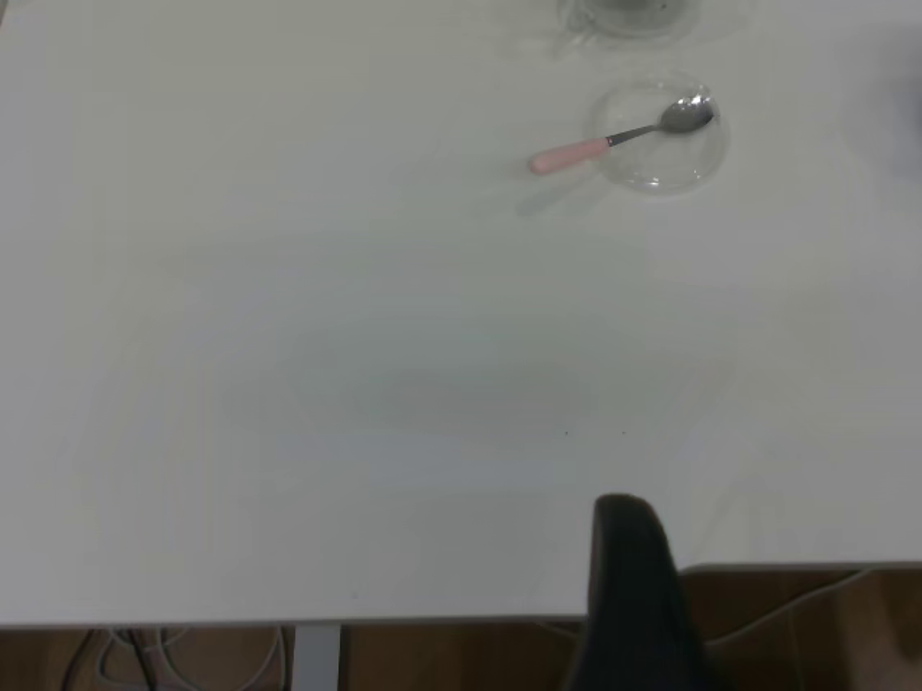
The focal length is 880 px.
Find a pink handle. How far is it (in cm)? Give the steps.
Location: (549, 161)
Edge pixels: (529, 168), (607, 142)
Size in the image = sqrt((607 - 529)^2 + (168 - 142)^2) = 82 px
Real size ≈ 5.4 cm
Depth = focal length * real size / size in the image = 880 * 5.4 / 82 = 58.0 cm
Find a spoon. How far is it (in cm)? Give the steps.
Location: (689, 114)
Edge pixels: (529, 167), (712, 106)
Size in the image = sqrt((712 - 529)^2 + (167 - 106)^2) = 193 px
Real size ≈ 12.8 cm
Depth = focal length * real size / size in the image = 880 * 12.8 / 193 = 58.4 cm
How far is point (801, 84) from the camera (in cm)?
58.4
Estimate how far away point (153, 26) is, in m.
0.612
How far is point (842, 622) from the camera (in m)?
1.166
